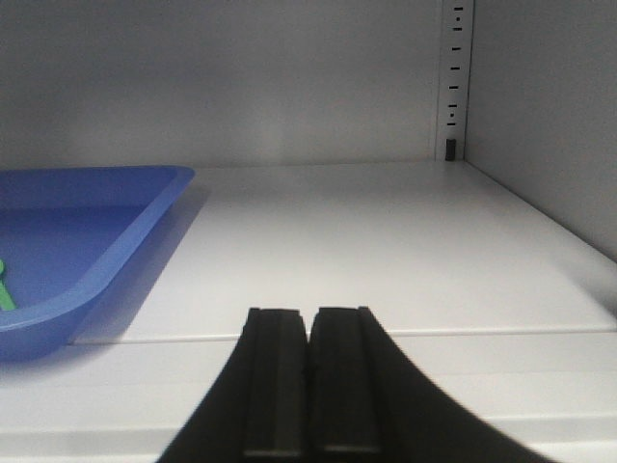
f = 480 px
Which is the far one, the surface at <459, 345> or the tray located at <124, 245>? The tray located at <124, 245> is deeper.
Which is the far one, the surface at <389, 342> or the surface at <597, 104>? The surface at <597, 104> is deeper.
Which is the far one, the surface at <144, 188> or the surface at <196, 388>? The surface at <144, 188> is deeper.
